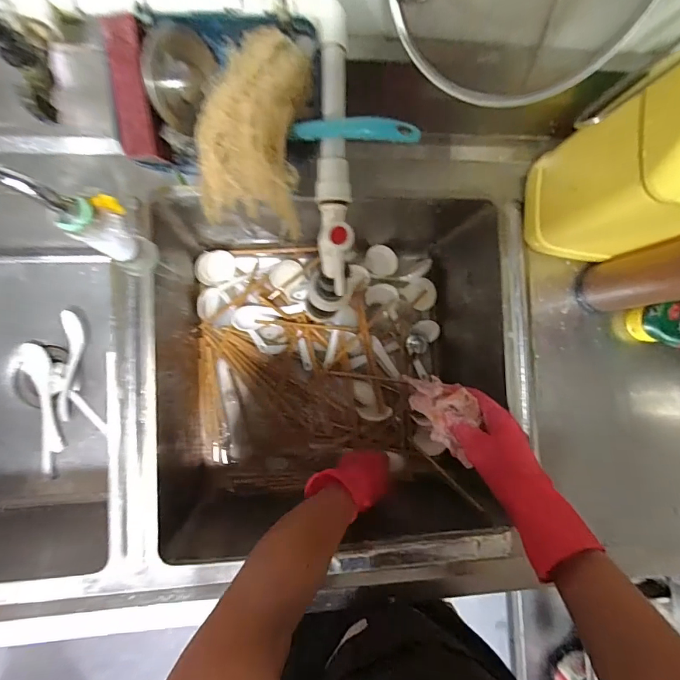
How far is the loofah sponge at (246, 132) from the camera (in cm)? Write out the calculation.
Edge pixels: (264, 26), (248, 216)
Actual span ~ 16.8 cm
Apparent span = sqrt((264 - 248)**2 + (216 - 26)**2) = 191 px
Focal length ~ 410 px
Depth = focal length * actual span / apparent span = 410 * 16.8 / 191 = 36.1 cm
